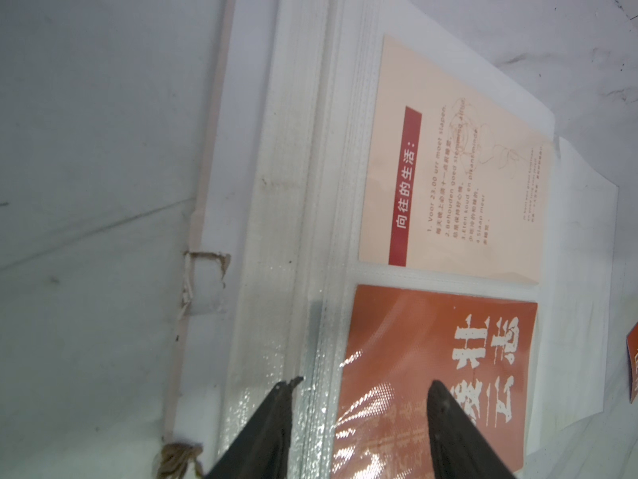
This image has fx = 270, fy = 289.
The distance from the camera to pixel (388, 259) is 13 cm.
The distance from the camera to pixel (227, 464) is 6 cm.
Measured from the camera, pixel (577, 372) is 23 cm away.
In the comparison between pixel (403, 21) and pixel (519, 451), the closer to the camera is pixel (403, 21).
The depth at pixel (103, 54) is 9 cm.
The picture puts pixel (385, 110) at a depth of 13 cm.
